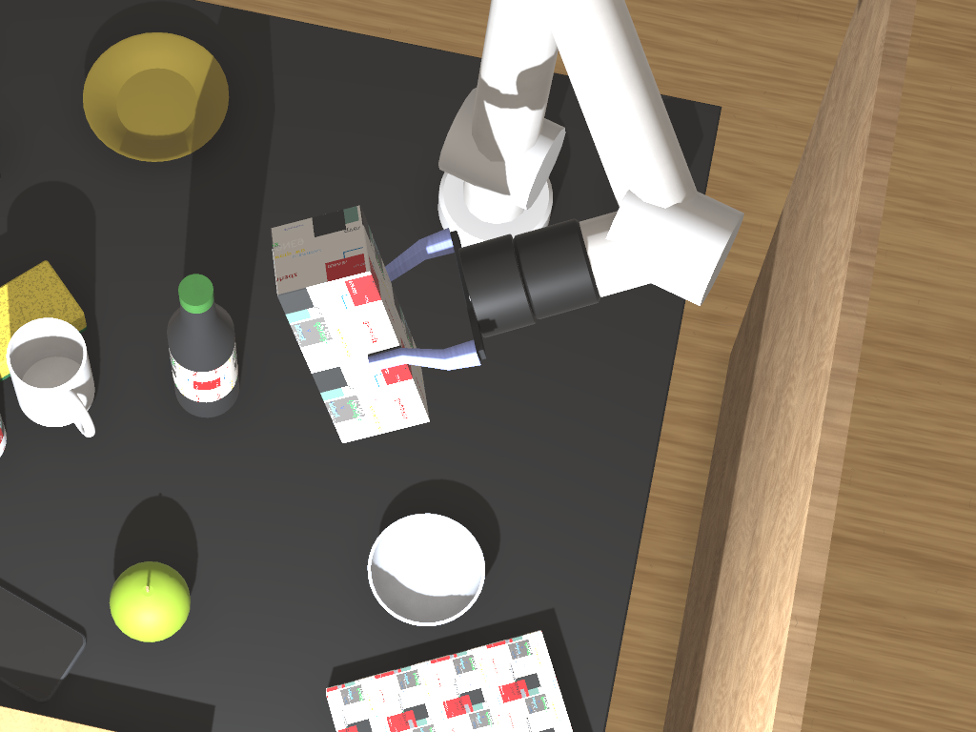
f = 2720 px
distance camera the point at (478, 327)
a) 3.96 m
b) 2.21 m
b)
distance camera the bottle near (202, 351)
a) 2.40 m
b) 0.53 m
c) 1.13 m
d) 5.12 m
a)
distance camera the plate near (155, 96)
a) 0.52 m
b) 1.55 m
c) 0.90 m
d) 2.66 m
d)
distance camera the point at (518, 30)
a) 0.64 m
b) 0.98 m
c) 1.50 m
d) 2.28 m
d)
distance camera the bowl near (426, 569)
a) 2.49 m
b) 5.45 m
a)
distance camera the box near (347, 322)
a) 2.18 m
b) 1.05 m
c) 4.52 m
a)
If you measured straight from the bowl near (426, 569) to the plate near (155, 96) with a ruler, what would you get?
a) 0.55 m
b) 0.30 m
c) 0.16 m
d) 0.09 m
a)
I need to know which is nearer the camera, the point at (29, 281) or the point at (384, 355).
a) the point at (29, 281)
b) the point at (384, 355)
b)
